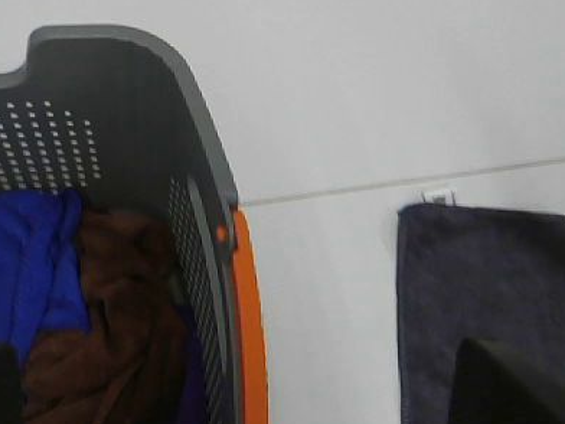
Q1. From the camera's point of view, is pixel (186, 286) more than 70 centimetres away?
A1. no

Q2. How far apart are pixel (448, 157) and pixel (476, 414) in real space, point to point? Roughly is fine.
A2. 51 centimetres

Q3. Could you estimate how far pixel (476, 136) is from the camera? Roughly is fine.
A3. 62 centimetres

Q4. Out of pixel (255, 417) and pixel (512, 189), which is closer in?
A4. pixel (255, 417)

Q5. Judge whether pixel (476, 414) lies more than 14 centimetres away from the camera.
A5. no

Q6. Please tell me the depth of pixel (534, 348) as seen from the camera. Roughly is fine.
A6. 53 centimetres

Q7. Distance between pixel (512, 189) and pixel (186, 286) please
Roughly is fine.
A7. 29 centimetres

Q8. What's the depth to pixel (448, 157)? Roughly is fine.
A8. 60 centimetres

